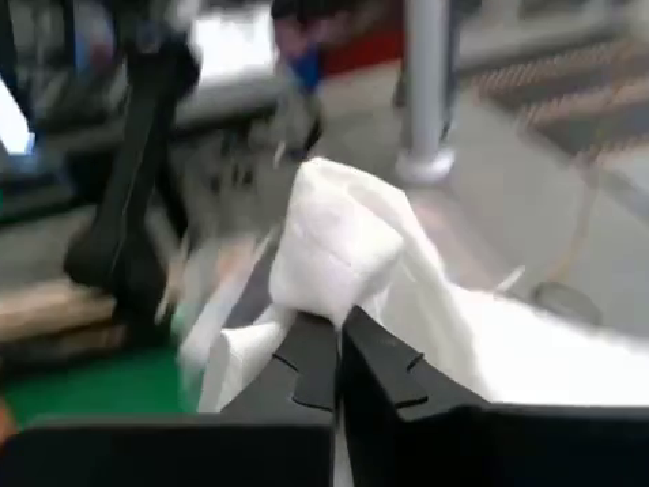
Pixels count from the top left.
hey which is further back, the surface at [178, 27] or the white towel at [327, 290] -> the surface at [178, 27]
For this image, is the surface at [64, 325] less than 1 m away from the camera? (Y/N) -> Y
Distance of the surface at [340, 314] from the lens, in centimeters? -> 9.6 cm
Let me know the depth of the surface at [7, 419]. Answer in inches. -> 18.7 in
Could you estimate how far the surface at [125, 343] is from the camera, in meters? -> 0.529 m
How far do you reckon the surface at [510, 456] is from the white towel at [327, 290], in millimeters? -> 65 mm
